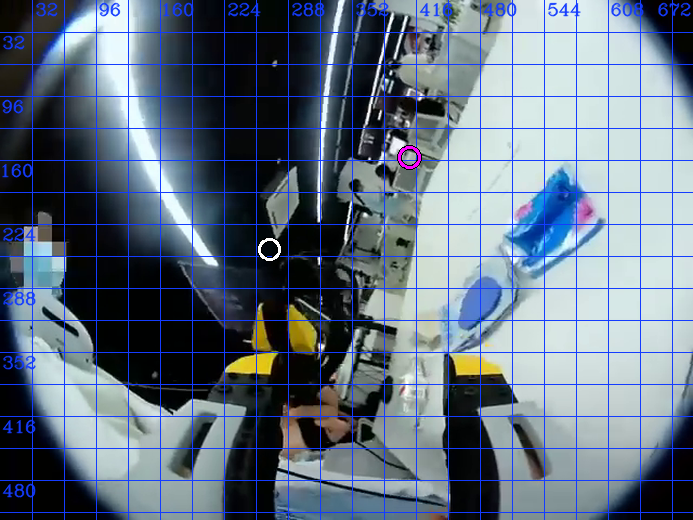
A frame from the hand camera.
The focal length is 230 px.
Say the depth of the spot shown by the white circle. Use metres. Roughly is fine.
3.9 meters.

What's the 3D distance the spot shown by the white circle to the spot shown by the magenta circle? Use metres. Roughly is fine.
2.8 meters.

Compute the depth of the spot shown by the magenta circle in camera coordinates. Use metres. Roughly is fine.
3.1 meters.

